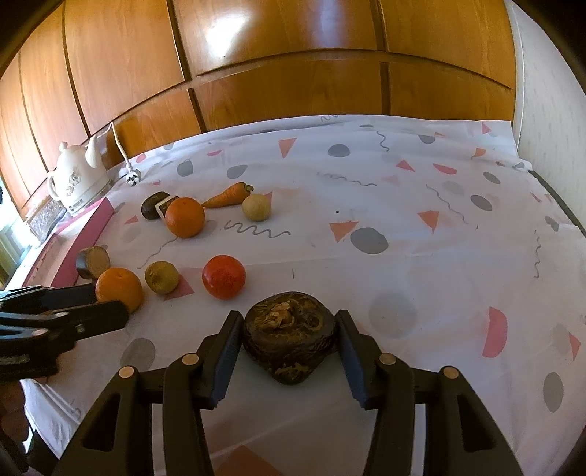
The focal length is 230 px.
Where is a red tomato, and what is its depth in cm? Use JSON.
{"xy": [222, 275], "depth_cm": 13.3}
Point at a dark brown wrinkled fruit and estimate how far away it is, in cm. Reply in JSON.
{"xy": [289, 334], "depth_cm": 9.4}
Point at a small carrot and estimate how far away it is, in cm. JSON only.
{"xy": [237, 192], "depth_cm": 22.1}
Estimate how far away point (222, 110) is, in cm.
38.0
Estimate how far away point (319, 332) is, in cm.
9.6
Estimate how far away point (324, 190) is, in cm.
22.1
